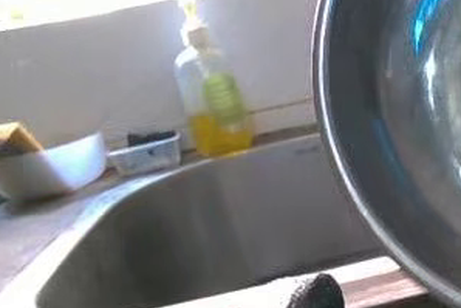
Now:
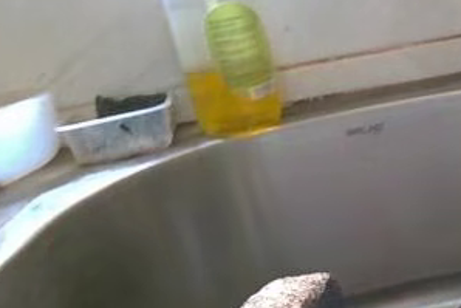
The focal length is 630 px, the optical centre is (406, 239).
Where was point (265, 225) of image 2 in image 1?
[242, 215]
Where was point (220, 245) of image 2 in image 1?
[213, 227]
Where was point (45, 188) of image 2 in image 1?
[101, 191]
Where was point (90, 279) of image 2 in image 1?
[137, 240]
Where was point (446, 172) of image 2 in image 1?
hidden
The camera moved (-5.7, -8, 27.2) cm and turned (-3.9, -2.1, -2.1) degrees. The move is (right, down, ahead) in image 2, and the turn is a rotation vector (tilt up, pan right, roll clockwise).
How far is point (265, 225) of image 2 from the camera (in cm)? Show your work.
In image 1: (242, 215)
Lens distortion: small
Corrected for the turn = (242, 215) rotated by (3.9, 2.1, 2.1) degrees = (267, 167)
Shift in y = 167 − 225 = -58 px
Pixels from centre = 167 − 239 = -72 px
Depth = (focal length × move down − pixels from centre × move ahead) / shift = (630 × (-8) − (-72) × 27.2) / (-58) = (-5040 − (-1958.4)) / (-58) = -3081.6 / (-58) = 53.1 cm
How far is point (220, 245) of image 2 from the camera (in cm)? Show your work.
In image 1: (213, 227)
Lens distortion: small
Corrected for the turn = (213, 227) rotated by (3.9, 2.1, 2.1) degrees = (239, 178)
Shift in y = 178 − 245 = -67 px
Pixels from centre = 178 − 239 = -61 px
Depth = (focal length × move down − pixels from centre × move ahead) / shift = (630 × (-8) − (-61) × 27.2) / (-67) = (-5040 − (-1659.2)) / (-67) = -3380.8 / (-67) = 50.5 cm
